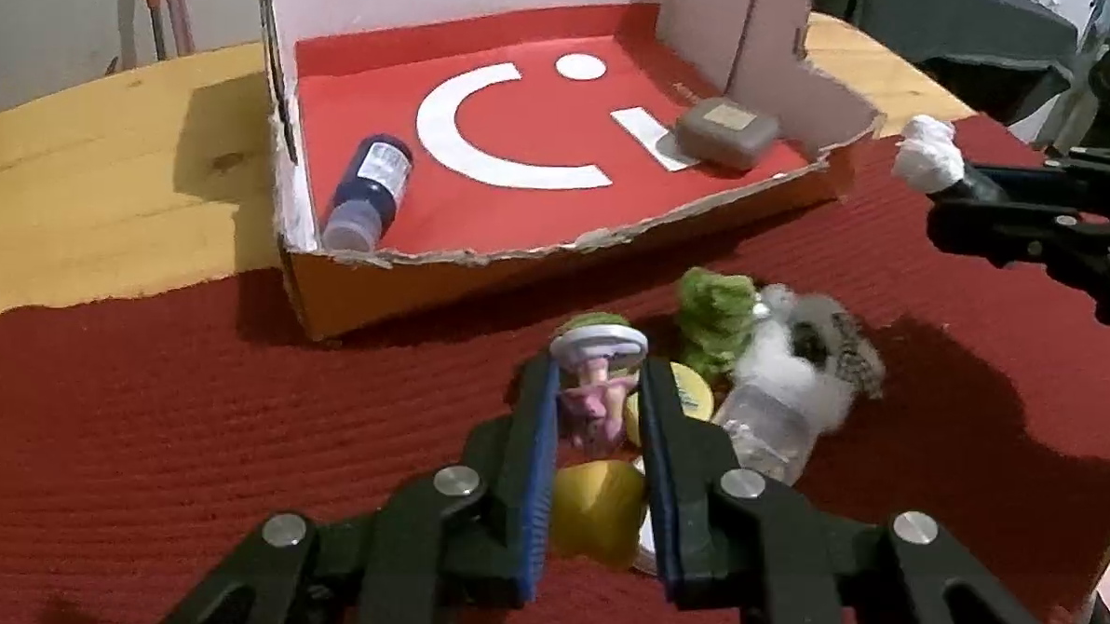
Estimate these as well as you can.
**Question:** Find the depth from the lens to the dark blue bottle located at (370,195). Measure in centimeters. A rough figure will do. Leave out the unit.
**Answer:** 22

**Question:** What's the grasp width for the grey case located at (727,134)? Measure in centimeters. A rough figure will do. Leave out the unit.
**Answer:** 5

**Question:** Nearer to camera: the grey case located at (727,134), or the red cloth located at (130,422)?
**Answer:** red cloth

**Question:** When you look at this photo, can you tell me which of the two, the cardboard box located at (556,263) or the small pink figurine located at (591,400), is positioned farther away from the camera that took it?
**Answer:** cardboard box

